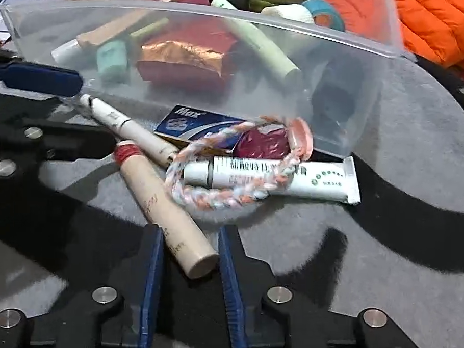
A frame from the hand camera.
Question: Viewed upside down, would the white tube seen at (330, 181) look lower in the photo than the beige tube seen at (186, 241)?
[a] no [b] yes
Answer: b

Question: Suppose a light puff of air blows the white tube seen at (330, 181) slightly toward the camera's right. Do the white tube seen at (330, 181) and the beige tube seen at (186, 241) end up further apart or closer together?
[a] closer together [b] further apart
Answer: b

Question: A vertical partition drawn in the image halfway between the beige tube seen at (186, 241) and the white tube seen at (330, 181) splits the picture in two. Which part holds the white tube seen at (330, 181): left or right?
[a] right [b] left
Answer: a

